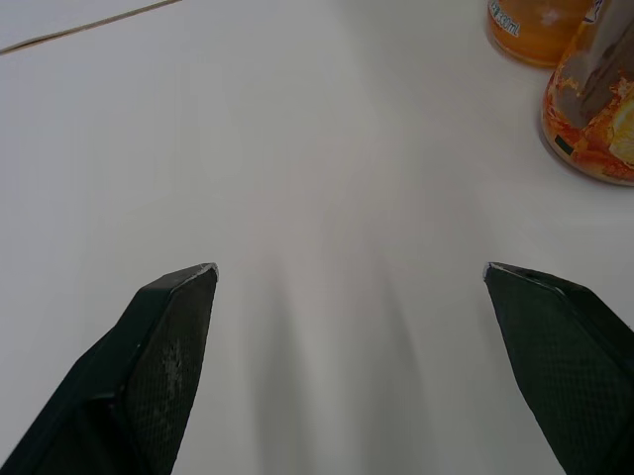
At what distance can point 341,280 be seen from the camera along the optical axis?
0.504 ft

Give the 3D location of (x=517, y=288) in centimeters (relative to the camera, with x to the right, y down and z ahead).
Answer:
(4.4, 1.1, 8.7)

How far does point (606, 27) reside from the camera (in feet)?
0.382

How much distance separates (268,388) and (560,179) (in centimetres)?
14.0

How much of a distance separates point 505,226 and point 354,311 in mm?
66

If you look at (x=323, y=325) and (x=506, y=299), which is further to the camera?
(x=323, y=325)

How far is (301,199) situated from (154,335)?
11.4 centimetres

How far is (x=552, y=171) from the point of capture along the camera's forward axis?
15.8 cm

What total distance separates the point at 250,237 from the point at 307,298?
0.038 m

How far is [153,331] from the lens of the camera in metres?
0.064

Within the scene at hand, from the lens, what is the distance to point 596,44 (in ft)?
0.396

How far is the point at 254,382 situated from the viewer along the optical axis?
145 millimetres

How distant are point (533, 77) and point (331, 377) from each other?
6.33 inches

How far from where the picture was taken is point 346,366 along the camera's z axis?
5.56 inches

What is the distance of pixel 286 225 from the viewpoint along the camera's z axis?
16.8 centimetres

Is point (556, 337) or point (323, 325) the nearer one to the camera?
point (556, 337)

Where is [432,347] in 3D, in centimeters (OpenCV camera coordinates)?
(3.9, 3.8, 13.5)

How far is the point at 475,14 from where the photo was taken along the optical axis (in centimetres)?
19.9

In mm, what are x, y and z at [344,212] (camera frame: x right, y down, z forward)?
(11, -11, 163)

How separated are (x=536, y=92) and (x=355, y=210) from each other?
0.330 ft

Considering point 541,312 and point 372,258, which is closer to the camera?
point 541,312
